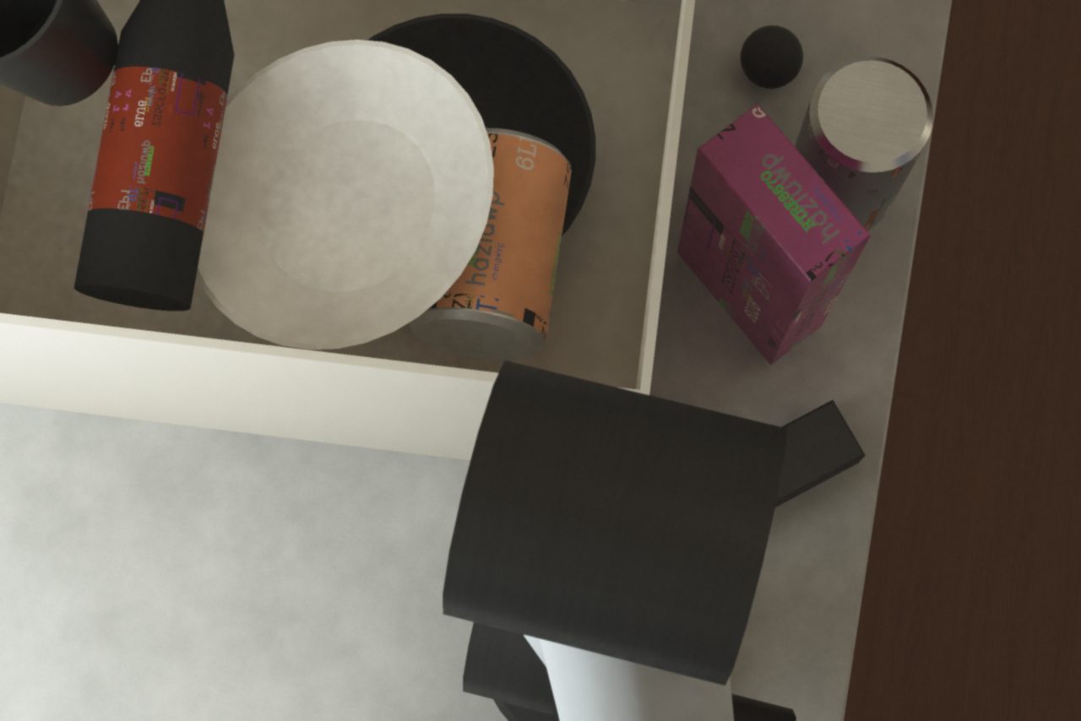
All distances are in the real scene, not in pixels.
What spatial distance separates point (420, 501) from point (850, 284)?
284 mm

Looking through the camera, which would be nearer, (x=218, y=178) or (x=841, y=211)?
(x=841, y=211)

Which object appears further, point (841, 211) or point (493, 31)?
point (493, 31)

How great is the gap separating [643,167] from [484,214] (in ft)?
0.598

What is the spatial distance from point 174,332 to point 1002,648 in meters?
1.066

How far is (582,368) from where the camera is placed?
1.041m

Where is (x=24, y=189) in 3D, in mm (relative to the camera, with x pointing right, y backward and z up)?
(-311, -1073, 103)

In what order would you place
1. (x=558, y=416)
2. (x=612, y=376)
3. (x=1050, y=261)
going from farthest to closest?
(x=1050, y=261) > (x=612, y=376) > (x=558, y=416)

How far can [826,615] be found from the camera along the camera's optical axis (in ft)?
3.310

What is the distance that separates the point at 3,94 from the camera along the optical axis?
41.38 inches

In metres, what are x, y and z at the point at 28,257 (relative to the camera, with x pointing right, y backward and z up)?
(-0.306, -1.063, 0.062)

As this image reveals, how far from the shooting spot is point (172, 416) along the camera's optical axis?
1.017 m

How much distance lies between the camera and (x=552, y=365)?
1042 mm

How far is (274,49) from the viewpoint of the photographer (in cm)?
109.1

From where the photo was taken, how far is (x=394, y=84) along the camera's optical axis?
960 mm

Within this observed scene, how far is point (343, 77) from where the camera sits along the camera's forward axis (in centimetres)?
96.8

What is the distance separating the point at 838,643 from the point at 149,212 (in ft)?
1.468
